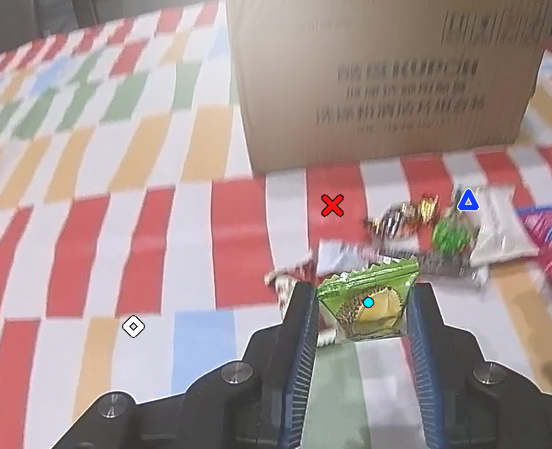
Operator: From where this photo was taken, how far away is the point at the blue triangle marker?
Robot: About 262 mm from the camera.
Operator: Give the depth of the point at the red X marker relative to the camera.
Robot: About 303 mm.
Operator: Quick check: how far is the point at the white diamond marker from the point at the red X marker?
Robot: I'd say 164 mm.
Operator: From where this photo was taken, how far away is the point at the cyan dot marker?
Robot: 121 mm, roughly.
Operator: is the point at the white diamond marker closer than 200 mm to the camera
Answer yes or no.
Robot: No
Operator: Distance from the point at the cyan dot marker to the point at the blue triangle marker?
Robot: Somewhere around 179 mm.
